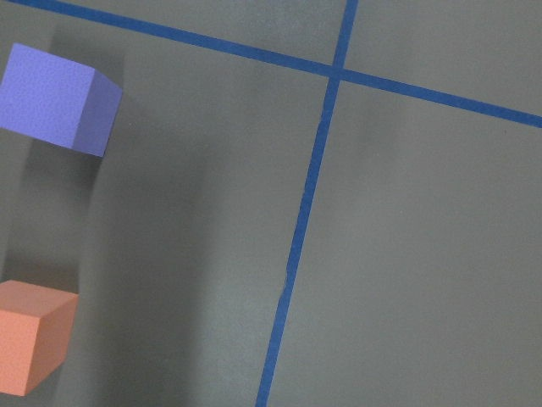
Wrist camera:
Q: What distance separates the surface at (x=229, y=93) from the surface at (x=148, y=224) (centimeters)? Round it. Digits only.
A: 13
Q: I want to know how far the surface at (x=181, y=82) is from the camera. Answer in centimeters. Round it. Digits only.
A: 34
Q: Say the depth of the surface at (x=62, y=286). Answer in centimeters. Round it. Digits only.
A: 34
Q: Distance of the surface at (x=468, y=153) from the lens (centimeters)? Round it. Digits only.
A: 36
Q: Let me check the distance from the surface at (x=62, y=286) to the surface at (x=435, y=167). Answer in centimeters. Round it. Digits only.
A: 35
Q: How far away from the viewer does the surface at (x=435, y=167) sit (centimeters)? Round it. Digits only.
A: 35
